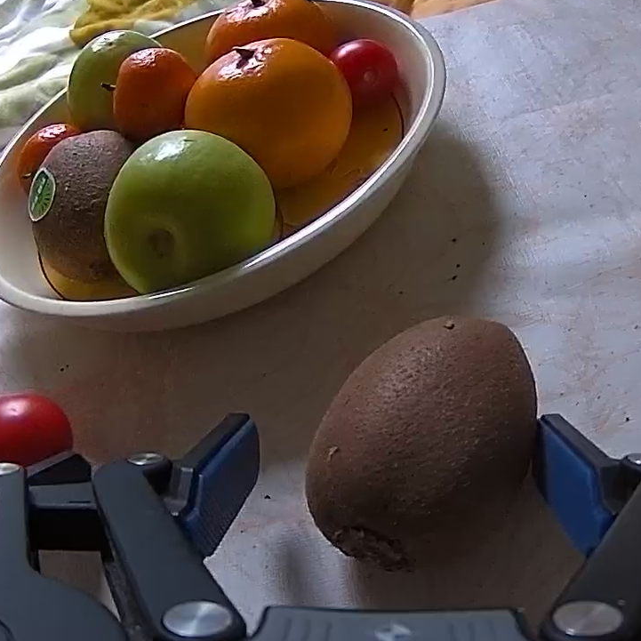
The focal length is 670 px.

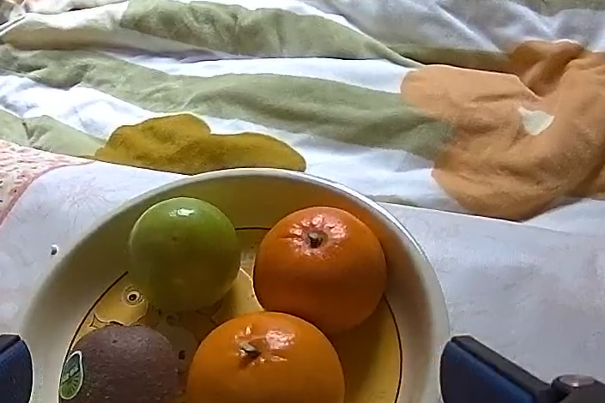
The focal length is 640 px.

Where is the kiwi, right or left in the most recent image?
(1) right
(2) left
2
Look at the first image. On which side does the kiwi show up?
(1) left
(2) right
2
